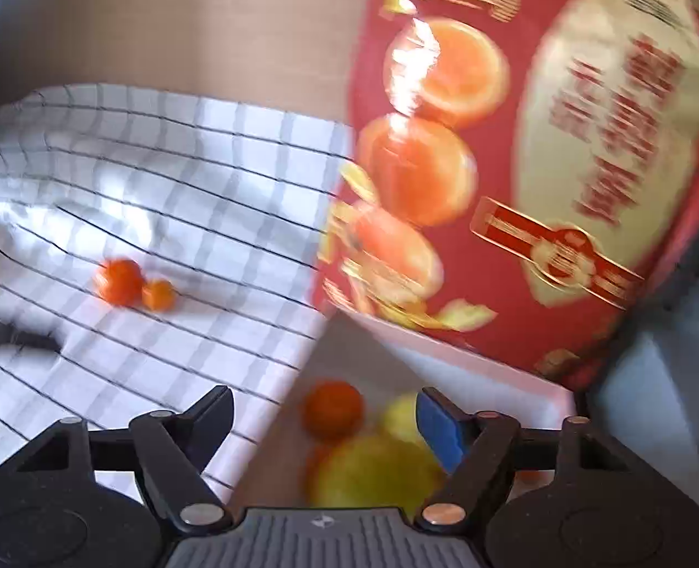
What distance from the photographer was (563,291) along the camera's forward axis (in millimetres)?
237

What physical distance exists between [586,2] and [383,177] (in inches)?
7.24

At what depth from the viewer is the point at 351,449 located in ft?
0.603

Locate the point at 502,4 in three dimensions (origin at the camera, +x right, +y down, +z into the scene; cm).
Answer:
(9.4, -16.6, 19.1)

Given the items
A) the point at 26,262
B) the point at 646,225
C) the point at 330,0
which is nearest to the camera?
the point at 646,225

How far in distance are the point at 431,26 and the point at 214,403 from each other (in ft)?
0.787

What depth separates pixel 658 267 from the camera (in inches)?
8.32

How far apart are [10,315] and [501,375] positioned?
0.417 metres

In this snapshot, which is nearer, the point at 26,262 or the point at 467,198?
the point at 467,198

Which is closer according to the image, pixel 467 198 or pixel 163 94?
pixel 467 198

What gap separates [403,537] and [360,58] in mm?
282

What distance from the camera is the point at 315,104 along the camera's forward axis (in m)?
0.338

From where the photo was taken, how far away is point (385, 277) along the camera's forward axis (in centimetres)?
29.4

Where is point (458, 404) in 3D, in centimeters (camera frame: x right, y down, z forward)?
(8.2, 8.9, 28.9)

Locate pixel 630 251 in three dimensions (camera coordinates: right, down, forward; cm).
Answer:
(17.4, -2.1, 21.0)

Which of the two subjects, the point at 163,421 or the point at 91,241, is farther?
the point at 91,241

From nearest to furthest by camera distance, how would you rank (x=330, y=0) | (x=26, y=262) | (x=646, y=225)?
(x=646, y=225) < (x=330, y=0) < (x=26, y=262)

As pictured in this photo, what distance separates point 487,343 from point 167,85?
0.376m

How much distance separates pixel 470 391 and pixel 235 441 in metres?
0.168

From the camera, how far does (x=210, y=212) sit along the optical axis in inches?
14.21

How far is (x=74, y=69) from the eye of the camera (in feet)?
1.140

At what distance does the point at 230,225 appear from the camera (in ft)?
1.192

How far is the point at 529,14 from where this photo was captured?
0.186m
